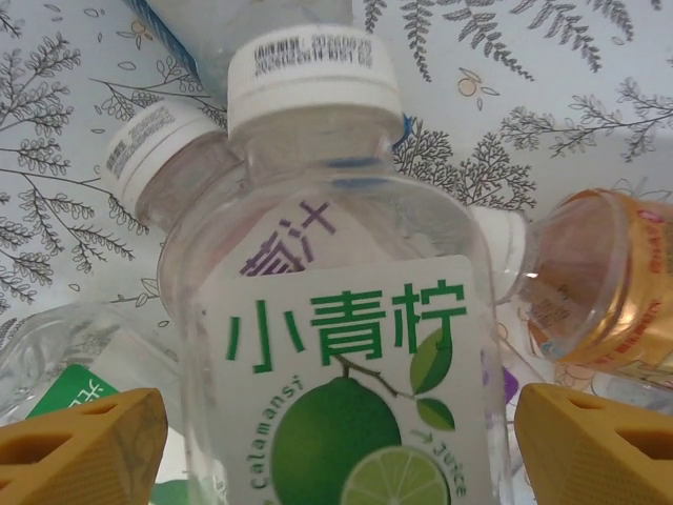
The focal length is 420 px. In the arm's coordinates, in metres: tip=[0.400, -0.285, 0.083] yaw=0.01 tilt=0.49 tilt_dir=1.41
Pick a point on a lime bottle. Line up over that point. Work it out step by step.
Lime bottle: pixel (326, 286)
Going straight down, the gripper lands at: (340, 406)
Offset right in the picture ≈ -0.004 m
Offset up in the picture ≈ 0.028 m
Picture right, in the arm's axes = (cos(yaw), sin(yaw)) = (cos(0.01), sin(0.01)) = (1.000, 0.010)
Picture up, in the arm's axes = (-sin(yaw), cos(yaw)) = (-0.010, 1.000)
Move = offset right × picture right + offset up × picture up = -0.004 × (1.000, 0.010) + 0.028 × (-0.010, 1.000) = (-0.004, 0.028) m
Target = tip + move = (0.400, -0.285) + (-0.004, 0.028) = (0.396, -0.257) m
Length of the move = √((-0.004)² + 0.028²) = 0.028 m
Lined up before the move (within 0.02 m)? 0.028 ≥ 0.02, so no
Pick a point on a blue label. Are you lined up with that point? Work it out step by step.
Blue label: pixel (148, 16)
Going straight down, the gripper lands at: (340, 406)
Offset right in the picture ≈ -0.054 m
Offset up in the picture ≈ 0.109 m
Picture right, in the arm's axes = (cos(yaw), sin(yaw)) = (cos(0.01), sin(0.01)) = (1.000, 0.010)
Picture up, in the arm's axes = (-sin(yaw), cos(yaw)) = (-0.010, 1.000)
Move = offset right × picture right + offset up × picture up = -0.054 × (1.000, 0.010) + 0.109 × (-0.010, 1.000) = (-0.055, 0.108) m
Target = tip + move = (0.400, -0.285) + (-0.055, 0.108) = (0.345, -0.177) m
Length of the move = √((-0.055)² + 0.108²) = 0.121 m
Lined up (within 0.02 m)? 0.121 ≥ 0.02, so no
